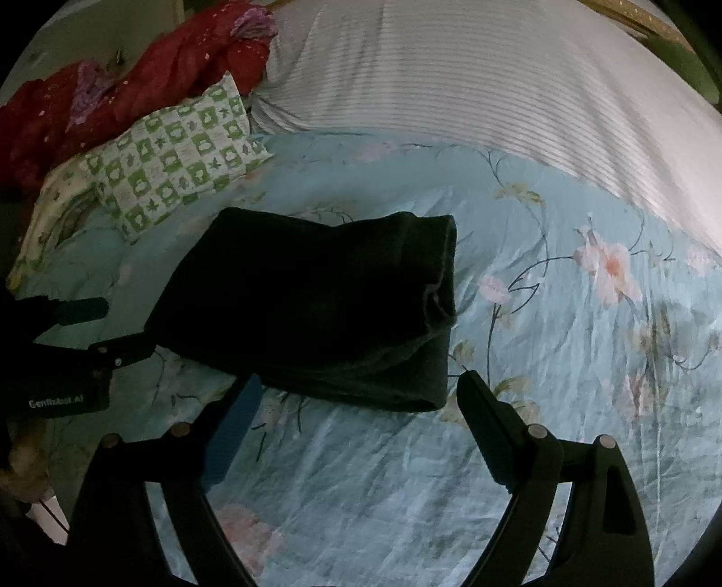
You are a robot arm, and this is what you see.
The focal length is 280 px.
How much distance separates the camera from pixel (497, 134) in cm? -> 30.4 centimeters.
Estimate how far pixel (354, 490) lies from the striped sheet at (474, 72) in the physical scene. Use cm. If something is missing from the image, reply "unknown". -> 46.1 centimeters.
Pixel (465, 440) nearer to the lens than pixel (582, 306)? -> Yes.
